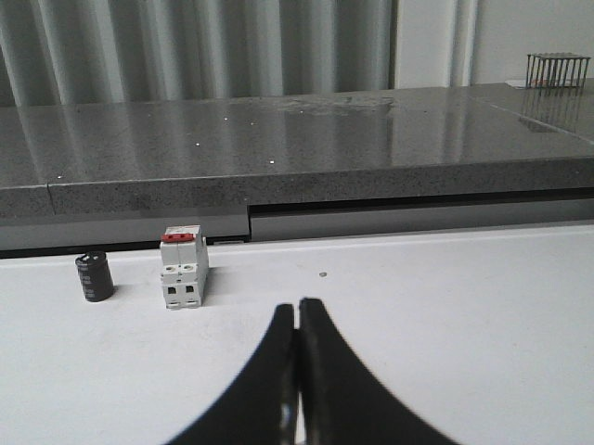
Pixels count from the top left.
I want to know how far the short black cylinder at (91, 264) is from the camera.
18.5 in
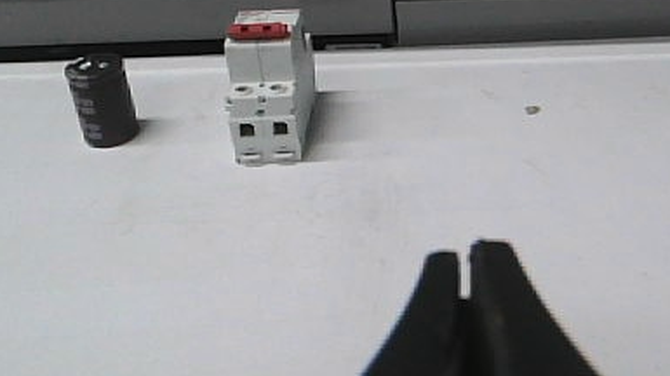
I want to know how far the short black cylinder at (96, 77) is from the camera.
18.3 in
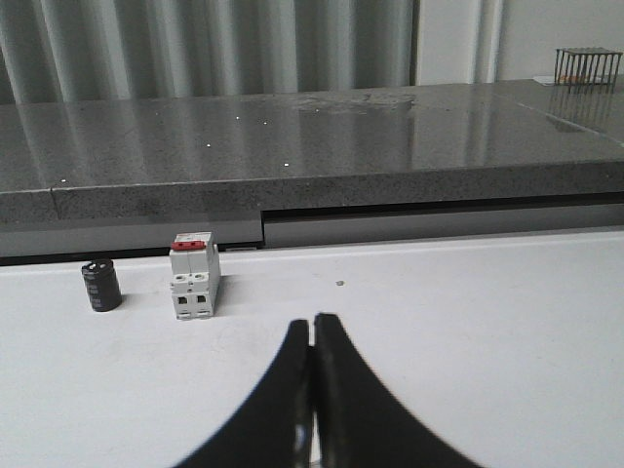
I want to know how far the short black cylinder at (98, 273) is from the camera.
18.6 in
